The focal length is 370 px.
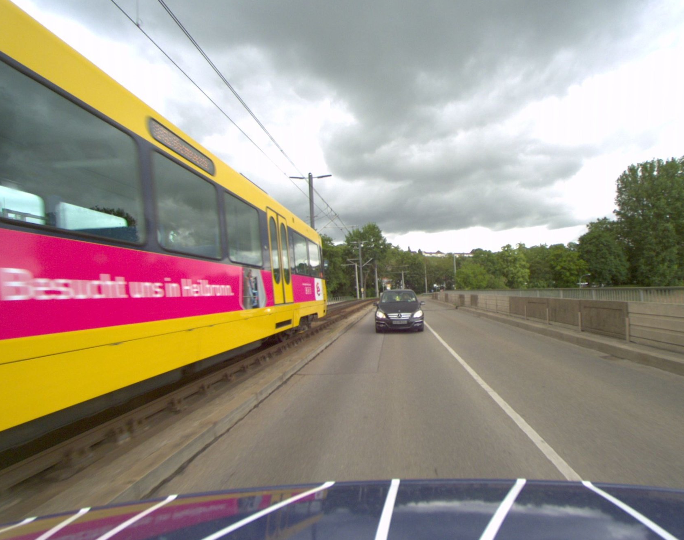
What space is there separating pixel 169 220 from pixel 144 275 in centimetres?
488

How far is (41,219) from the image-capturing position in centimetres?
432

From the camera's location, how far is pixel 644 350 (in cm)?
658

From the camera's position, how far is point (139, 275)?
4040mm

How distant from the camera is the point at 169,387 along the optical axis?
185 inches

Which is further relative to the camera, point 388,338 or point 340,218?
point 340,218

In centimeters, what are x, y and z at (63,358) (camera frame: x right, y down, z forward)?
(-204, 68, 310)

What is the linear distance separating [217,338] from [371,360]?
14.0 ft

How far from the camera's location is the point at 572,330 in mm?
9640

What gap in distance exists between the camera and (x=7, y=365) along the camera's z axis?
2706mm

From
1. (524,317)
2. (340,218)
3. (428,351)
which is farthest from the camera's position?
(340,218)

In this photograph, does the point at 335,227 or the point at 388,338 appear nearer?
the point at 388,338

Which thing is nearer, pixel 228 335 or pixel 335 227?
pixel 228 335

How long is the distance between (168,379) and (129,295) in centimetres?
113

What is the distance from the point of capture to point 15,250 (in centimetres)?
274

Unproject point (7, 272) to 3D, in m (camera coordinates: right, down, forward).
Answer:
(-2.15, 0.03, 2.81)

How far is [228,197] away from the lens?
252 inches

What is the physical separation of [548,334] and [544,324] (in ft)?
4.52

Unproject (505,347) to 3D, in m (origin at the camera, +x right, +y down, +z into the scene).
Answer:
(4.76, 2.21, 9.99)

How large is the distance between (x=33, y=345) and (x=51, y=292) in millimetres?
406

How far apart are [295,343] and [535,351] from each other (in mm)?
6656

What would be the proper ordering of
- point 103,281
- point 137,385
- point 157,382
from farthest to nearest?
point 157,382, point 137,385, point 103,281

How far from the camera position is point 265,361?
861cm
